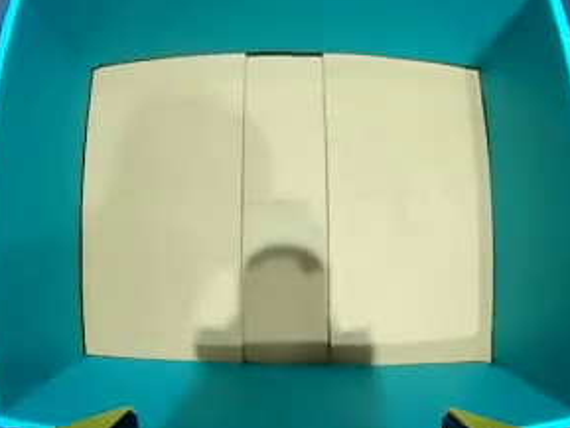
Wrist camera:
Let me know how far beyond the surface at column 18, row 361 the surface at column 383, row 164 sits along the viewing direction.
Roughly 11 cm.
Camera distance of the surface at column 190, row 139?
The depth is 34 cm.
How far is the surface at column 383, row 164 located from the surface at column 160, row 158?
18 cm or so.
Depth of the surface at column 243, row 154 from the viewer?
I'd say 34 cm.
How far away from the viewer does the surface at column 160, row 158 sit?
Depth: 34 cm.
